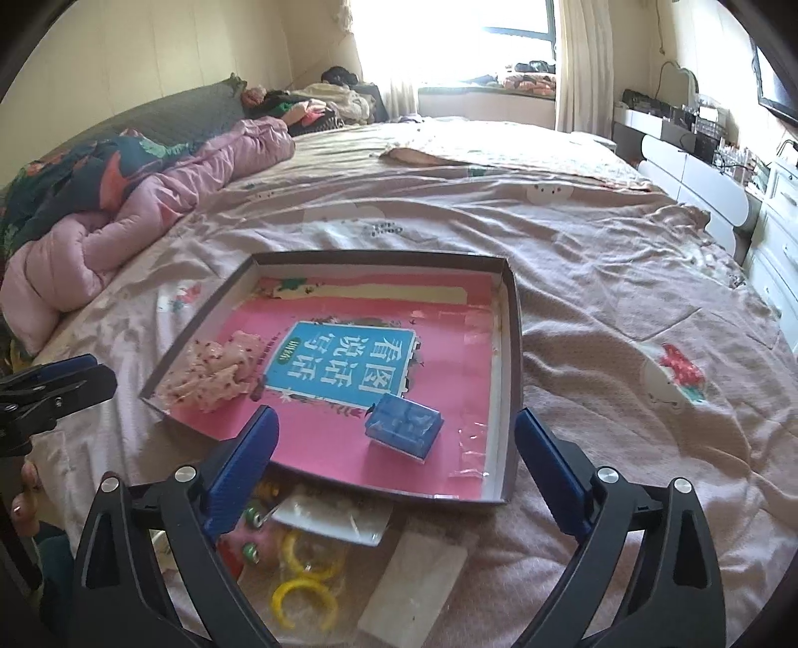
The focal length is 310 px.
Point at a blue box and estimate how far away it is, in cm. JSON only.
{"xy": [404, 423], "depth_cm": 18.2}
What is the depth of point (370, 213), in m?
0.456
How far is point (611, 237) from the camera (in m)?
0.351
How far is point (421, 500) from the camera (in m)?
0.141
